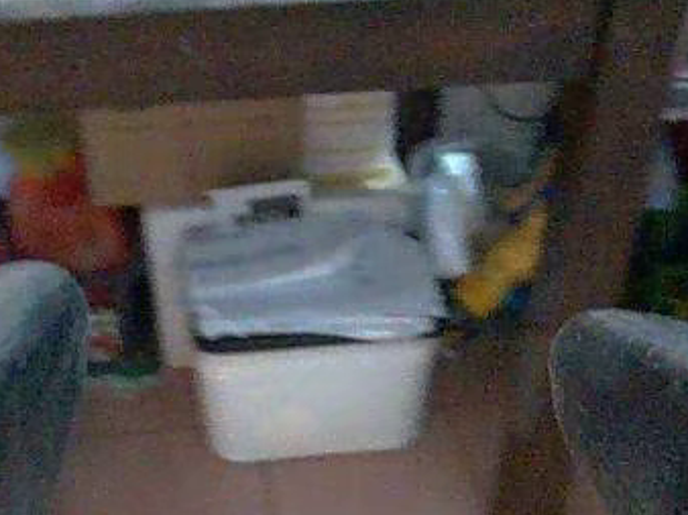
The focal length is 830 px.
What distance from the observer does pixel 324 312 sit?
3.359ft

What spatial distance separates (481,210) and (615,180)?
0.486m

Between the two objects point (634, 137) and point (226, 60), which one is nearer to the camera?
point (226, 60)

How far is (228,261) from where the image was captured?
108.6cm

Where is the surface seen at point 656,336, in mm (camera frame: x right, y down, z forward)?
(33, 9, 92)

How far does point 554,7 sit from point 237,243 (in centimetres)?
59.9

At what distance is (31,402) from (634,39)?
66.4 centimetres

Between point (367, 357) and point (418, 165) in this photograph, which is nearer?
point (367, 357)

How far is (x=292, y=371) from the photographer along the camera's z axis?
41.66 inches

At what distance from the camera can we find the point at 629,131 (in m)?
0.712

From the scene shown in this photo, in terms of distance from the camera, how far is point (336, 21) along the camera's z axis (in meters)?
0.607

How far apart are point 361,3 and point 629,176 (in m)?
0.294

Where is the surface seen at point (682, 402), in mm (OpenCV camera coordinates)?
(32, 14, 82)

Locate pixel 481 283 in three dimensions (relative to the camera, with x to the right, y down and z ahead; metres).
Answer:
(0.196, 0.039, 1.215)

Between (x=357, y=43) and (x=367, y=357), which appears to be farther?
(x=367, y=357)

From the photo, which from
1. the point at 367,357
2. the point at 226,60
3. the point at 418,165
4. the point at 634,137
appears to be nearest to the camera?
the point at 226,60

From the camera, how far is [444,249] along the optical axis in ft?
3.934

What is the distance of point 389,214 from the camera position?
1.215m

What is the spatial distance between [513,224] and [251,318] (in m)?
0.390

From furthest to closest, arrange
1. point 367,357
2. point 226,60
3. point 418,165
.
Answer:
point 418,165 > point 367,357 > point 226,60

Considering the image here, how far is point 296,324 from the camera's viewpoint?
3.320 feet

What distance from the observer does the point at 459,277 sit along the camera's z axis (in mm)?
1239

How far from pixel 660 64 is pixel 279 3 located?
0.316 m
